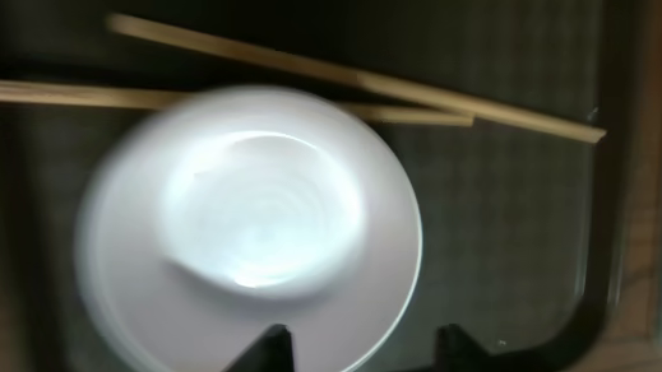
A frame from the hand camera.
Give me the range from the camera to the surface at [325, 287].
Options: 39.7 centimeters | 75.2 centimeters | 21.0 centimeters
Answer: 21.0 centimeters
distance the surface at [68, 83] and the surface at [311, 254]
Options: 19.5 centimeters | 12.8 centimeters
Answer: 12.8 centimeters
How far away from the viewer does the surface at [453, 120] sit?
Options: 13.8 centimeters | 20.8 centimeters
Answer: 20.8 centimeters
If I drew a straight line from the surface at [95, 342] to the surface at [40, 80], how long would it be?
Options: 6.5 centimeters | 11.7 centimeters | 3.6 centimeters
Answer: 11.7 centimeters
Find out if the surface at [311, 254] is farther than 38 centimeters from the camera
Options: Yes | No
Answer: No
